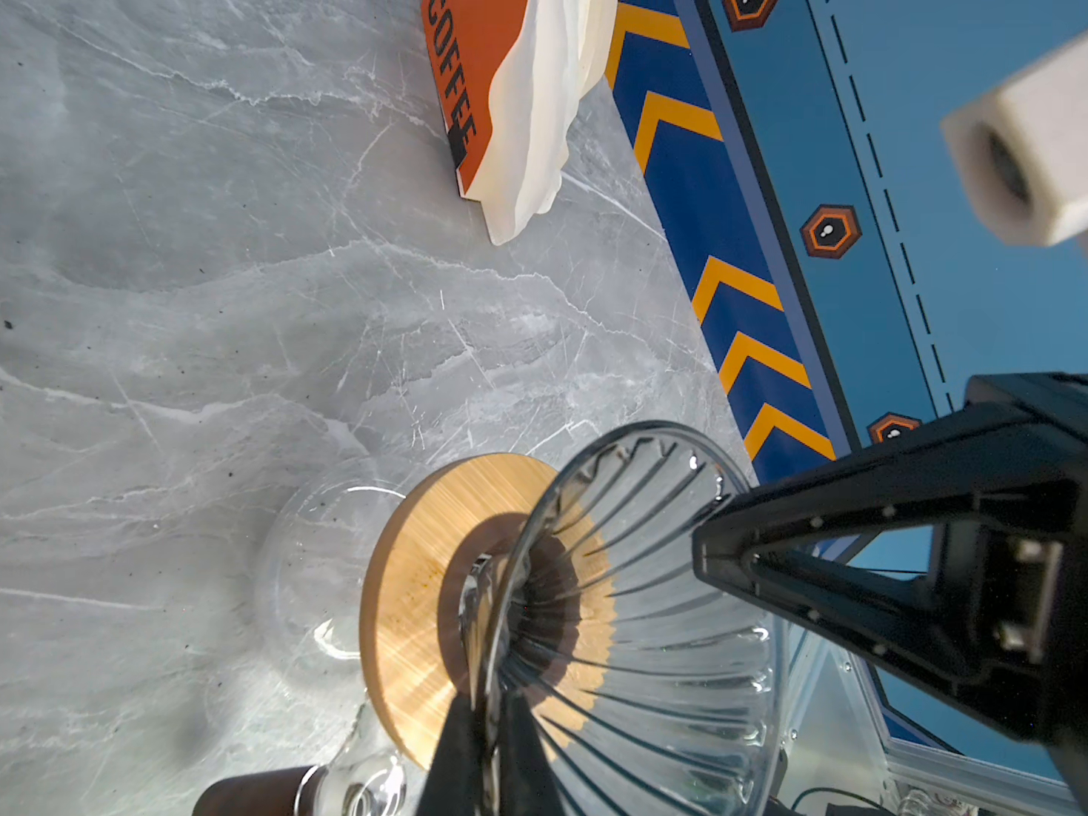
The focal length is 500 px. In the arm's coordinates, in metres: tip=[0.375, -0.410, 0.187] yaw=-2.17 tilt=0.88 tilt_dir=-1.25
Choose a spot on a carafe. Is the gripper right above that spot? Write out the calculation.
Carafe: at (319, 569)
Where the gripper would land: (372, 668)
Error right in the image: about 0.024 m, after correcting for the viewing angle (in raw pixels, the point is left of the landing spot)
Error up in the image: about 0.019 m
Image right, in the arm's axes = (cos(yaw), sin(yaw)) = (cos(-2.17), sin(-2.17)) = (-0.564, -0.826)
Image up, in the arm's axes = (-sin(yaw), cos(yaw)) = (0.826, -0.564)
Move = error right * image right + error up * image up = 0.024 * (-0.564, -0.826) + 0.019 * (0.826, -0.564) = (0.002, -0.031) m
Target = tip + move = (0.375, -0.410) + (0.002, -0.031) = (0.377, -0.441) m
Distance to move = sqrt(0.002^2 + (-0.031)^2) = 0.031 m
Lined up (within 0.02 m)? 0.031 >= 0.02, so no
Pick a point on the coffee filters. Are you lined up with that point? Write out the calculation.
Coffee filters: at (539, 115)
Where the gripper would land: (372, 668)
Error right in the image: about 0.105 m
Error up in the image: about 0.246 m
Image right, in the arm's axes = (cos(yaw), sin(yaw)) = (cos(-2.17), sin(-2.17)) = (-0.564, -0.826)
Image up, in the arm's axes = (-sin(yaw), cos(yaw)) = (0.826, -0.564)
Move = error right * image right + error up * image up = 0.105 * (-0.564, -0.826) + 0.246 * (0.826, -0.564) = (0.144, -0.225) m
Target = tip + move = (0.375, -0.410) + (0.144, -0.225) = (0.519, -0.635) m
Distance to move = sqrt(0.144^2 + (-0.225)^2) = 0.267 m
Lined up (within 0.02 m)? 0.267 >= 0.02, so no
